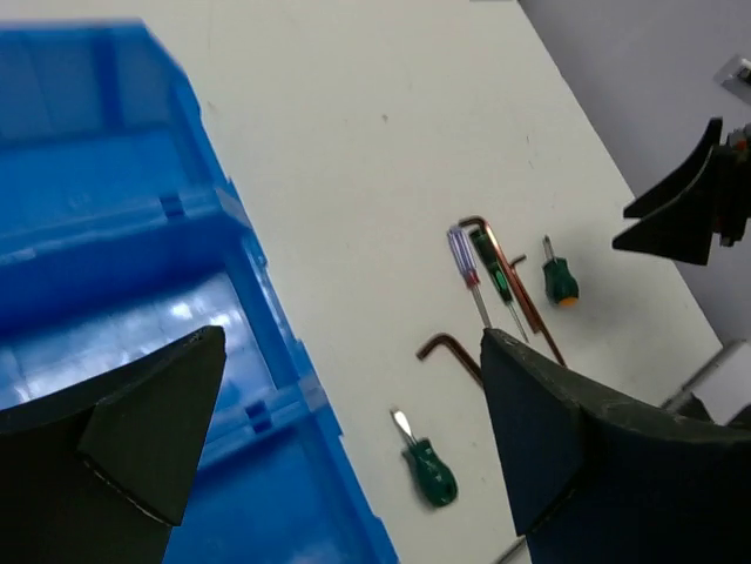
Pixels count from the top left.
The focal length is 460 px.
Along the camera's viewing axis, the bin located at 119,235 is 11.4 inches out.
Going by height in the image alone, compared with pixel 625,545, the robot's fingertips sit higher.
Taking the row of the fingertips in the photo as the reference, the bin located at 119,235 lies above it.
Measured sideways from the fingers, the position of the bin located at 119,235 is 6.0 inches to the left.
